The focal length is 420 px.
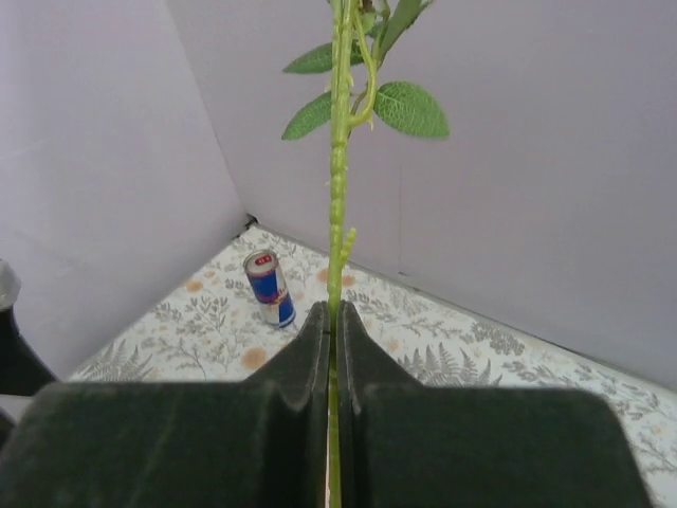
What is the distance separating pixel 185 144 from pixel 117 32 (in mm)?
205

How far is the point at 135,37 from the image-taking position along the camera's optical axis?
635 millimetres

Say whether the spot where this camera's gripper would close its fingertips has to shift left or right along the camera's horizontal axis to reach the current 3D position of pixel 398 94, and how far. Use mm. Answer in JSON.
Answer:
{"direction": "right", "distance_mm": 23}

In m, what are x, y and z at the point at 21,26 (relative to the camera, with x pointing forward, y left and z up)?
(0.523, 0.403, 0.294)

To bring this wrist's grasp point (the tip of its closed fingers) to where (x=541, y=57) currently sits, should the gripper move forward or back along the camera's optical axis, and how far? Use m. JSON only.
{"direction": "forward", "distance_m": 0.243}

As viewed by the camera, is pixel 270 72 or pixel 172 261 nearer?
pixel 270 72

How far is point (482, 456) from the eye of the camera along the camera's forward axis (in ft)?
0.099

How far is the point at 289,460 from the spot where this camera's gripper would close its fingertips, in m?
0.101

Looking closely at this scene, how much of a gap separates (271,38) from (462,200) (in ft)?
1.125

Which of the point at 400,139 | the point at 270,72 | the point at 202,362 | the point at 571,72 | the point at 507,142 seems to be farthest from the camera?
the point at 202,362

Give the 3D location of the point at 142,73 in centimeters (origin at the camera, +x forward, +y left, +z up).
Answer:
(66.0, 31.6, 29.7)

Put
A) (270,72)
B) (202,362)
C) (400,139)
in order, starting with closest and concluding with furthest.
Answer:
(400,139) < (270,72) < (202,362)

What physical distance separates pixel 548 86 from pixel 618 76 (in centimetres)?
5.8

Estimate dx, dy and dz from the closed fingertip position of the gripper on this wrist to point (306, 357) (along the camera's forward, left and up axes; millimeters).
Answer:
(-56, 6, -3)

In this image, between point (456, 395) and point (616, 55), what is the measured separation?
1.447 feet

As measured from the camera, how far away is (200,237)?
2.842 ft

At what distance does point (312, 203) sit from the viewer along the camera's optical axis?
755 mm

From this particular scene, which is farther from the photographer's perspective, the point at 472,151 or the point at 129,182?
the point at 129,182

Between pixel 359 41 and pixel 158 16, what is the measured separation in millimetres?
653

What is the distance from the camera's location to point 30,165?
578 millimetres

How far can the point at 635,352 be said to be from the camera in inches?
21.26

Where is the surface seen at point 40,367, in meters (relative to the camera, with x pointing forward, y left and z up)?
(0.424, 0.308, -0.112)

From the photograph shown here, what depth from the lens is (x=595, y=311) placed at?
537 mm

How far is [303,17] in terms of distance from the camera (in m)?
0.518

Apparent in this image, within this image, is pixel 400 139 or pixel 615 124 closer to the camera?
pixel 615 124

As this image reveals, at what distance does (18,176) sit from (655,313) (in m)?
0.846

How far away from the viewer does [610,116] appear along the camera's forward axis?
38.9cm
